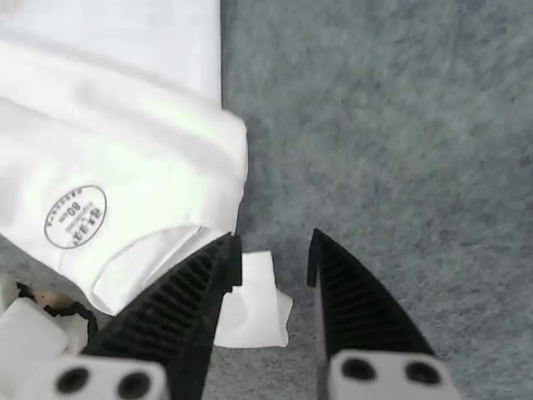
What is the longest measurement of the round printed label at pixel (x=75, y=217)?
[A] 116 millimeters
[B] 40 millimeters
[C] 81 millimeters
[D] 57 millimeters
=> [B]
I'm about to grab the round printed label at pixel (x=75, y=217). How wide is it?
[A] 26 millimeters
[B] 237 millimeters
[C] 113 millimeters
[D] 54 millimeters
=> [A]
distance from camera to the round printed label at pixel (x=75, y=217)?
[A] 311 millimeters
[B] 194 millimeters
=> [B]
